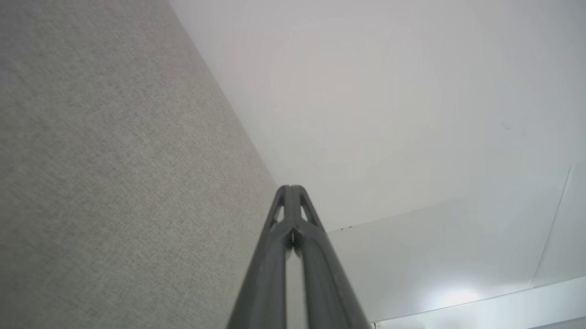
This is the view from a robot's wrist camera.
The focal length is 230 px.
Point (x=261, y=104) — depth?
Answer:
roughly 644 mm
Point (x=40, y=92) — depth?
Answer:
roughly 144 mm
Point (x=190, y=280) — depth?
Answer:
roughly 206 mm
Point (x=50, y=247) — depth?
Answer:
roughly 125 mm
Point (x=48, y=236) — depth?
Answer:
roughly 125 mm
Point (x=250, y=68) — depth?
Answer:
roughly 593 mm
